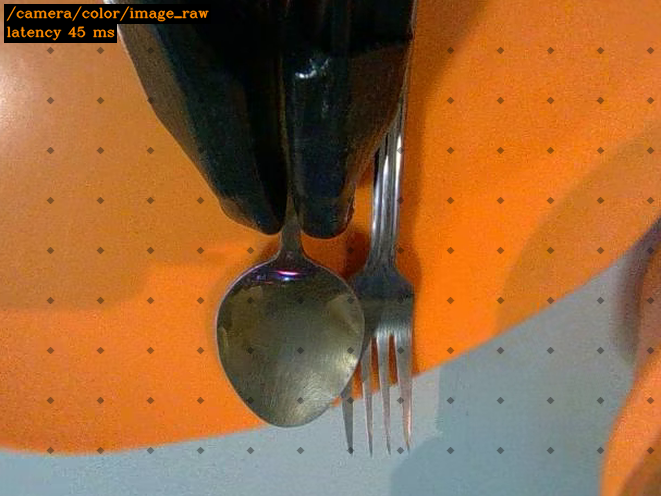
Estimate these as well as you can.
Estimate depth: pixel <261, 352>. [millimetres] About 117 mm
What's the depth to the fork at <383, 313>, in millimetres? About 123 mm
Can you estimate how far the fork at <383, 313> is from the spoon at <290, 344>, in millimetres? About 27 mm
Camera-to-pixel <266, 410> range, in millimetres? About 121 mm
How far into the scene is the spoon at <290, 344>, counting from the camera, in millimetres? About 118 mm
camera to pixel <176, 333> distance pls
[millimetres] About 118 mm
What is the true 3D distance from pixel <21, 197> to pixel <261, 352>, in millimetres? About 68 mm
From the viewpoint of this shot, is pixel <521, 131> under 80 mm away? No
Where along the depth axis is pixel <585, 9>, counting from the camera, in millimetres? About 102 mm
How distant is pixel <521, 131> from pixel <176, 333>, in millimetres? About 103 mm
